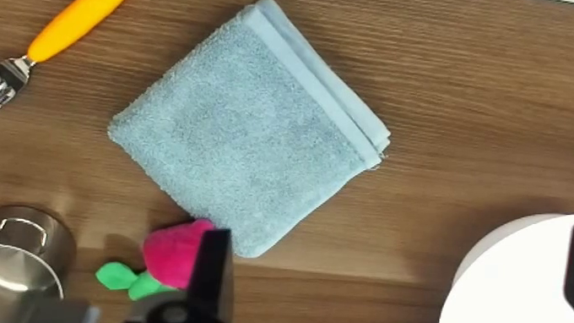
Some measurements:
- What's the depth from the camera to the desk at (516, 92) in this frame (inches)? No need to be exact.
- 21 inches
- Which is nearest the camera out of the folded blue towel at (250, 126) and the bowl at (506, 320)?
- the folded blue towel
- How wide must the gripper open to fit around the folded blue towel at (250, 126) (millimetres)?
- 170 millimetres
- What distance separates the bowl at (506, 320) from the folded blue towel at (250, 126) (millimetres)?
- 318 millimetres
